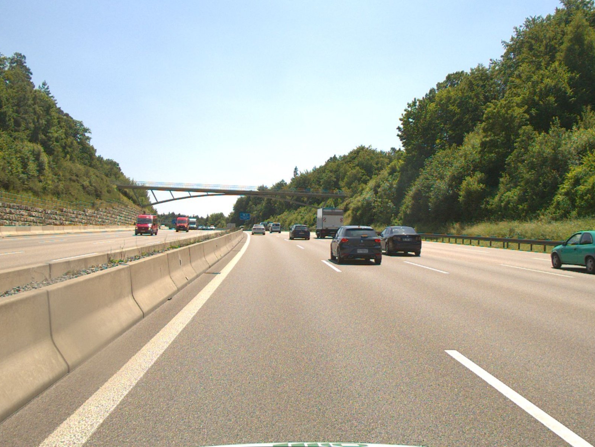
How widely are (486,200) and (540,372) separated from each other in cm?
6111

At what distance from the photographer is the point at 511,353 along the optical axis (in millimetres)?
7282

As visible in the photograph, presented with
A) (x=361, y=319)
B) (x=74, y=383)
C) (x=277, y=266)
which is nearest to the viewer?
(x=74, y=383)

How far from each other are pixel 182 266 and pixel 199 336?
673cm

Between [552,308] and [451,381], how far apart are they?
20.3ft

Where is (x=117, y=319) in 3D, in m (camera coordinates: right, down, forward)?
(-2.43, 1.23, 8.08)

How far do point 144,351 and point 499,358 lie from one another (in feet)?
13.7

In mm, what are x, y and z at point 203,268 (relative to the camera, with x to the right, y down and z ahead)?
(-2815, 1271, 17905)

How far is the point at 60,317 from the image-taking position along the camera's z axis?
6179 millimetres

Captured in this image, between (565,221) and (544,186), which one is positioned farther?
(544,186)

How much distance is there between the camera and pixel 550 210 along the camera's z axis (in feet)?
167

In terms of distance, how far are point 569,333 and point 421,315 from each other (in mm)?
2379

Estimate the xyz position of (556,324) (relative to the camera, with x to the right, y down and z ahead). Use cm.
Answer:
(408, 151, 951)

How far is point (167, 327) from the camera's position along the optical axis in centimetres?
872

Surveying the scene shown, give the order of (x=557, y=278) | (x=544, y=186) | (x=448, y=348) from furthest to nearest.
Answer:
(x=544, y=186) → (x=557, y=278) → (x=448, y=348)

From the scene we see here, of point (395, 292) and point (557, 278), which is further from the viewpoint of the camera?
point (557, 278)

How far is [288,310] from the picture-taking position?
10.6 meters

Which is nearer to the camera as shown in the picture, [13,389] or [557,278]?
[13,389]

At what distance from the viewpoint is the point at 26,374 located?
509cm

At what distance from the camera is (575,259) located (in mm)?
21788

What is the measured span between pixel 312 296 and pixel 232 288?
7.66 feet

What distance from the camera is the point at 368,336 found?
830 centimetres

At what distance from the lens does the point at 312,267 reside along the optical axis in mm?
21013
